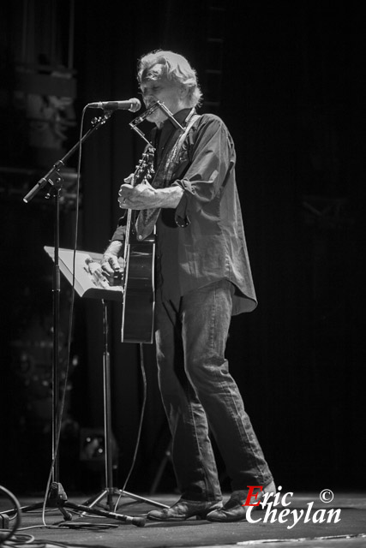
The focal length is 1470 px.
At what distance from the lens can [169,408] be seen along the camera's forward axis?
4995 millimetres

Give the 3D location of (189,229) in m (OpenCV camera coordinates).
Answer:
(0.02, -0.15, 4.89)

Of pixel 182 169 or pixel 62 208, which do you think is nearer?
pixel 182 169

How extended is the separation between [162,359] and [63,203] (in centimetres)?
285

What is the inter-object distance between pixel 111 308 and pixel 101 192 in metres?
0.61

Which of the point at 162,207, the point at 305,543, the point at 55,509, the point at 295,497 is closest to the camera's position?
the point at 305,543

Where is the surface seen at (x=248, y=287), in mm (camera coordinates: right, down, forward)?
(221, 45, 4995)

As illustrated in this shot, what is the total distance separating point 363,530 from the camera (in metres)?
4.33

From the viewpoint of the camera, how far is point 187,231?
4.90 metres

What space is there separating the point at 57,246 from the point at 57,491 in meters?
0.88

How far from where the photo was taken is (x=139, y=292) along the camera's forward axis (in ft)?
16.1

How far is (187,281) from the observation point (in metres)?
4.80

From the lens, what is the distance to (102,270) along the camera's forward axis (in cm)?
523

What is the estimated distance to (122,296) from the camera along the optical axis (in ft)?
17.4

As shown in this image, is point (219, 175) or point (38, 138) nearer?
point (219, 175)

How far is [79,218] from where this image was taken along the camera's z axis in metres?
7.73

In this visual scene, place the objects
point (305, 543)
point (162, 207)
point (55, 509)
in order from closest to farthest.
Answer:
point (305, 543)
point (162, 207)
point (55, 509)

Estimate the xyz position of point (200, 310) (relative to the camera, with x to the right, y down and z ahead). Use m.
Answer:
(0.06, 0.12, 4.79)

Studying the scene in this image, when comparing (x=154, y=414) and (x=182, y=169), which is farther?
(x=154, y=414)

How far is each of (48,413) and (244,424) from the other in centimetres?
295

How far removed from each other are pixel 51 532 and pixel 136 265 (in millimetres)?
993

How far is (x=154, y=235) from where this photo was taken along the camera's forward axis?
16.6 ft

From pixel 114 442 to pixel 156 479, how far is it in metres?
0.28
